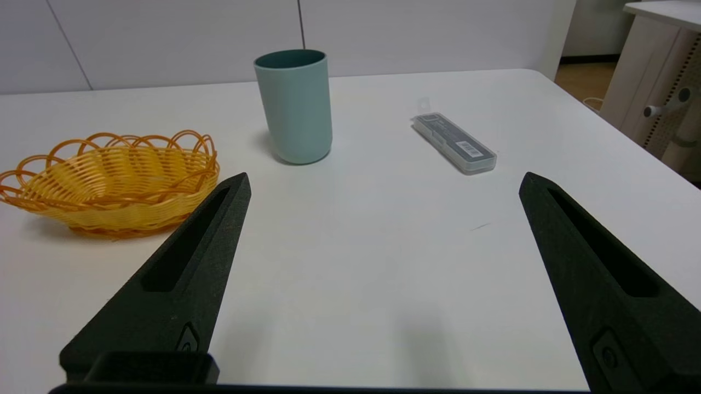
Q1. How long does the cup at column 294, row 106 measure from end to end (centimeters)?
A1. Estimated 12.2 cm.

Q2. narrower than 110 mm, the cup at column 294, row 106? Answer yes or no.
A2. yes

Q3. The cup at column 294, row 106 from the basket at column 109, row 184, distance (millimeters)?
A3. My estimate is 201 mm.

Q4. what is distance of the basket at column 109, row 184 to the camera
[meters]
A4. Depth: 0.352 m.

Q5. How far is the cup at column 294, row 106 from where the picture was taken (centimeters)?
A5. 34.3 cm or so.

